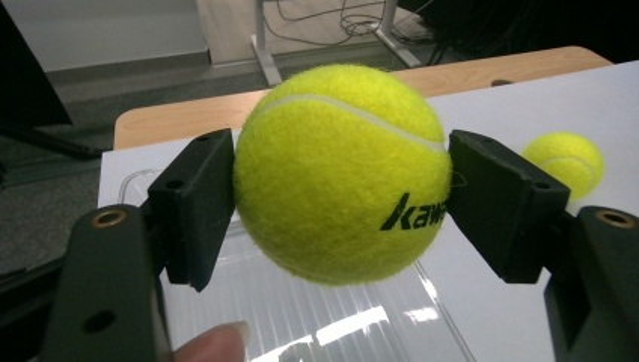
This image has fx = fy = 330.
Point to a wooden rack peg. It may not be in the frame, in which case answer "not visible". not visible
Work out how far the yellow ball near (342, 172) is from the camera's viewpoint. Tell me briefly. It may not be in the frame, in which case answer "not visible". 6.7cm, roughly.
